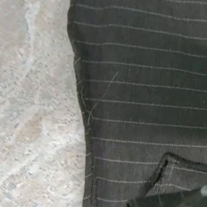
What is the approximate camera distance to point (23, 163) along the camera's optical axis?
217 millimetres

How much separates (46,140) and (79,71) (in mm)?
49

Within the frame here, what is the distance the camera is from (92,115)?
199mm

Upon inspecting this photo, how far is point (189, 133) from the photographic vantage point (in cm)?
18.0

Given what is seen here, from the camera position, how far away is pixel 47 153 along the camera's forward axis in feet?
0.697

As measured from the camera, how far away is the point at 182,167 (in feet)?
0.593

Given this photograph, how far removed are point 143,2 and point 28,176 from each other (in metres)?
0.133

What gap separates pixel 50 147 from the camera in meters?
0.212

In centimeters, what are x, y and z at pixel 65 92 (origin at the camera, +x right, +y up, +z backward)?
(-2.2, 0.7, -21.0)

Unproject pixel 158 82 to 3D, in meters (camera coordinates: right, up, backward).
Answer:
(0.037, 0.013, -0.187)

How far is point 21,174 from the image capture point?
0.217 m

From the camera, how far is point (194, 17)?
184 mm

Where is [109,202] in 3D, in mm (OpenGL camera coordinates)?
(6, -60, -195)

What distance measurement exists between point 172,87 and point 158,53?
0.080 ft

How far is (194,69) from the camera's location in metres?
0.182

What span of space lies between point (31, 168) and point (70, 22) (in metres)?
0.095

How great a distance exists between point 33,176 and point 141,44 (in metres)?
0.109
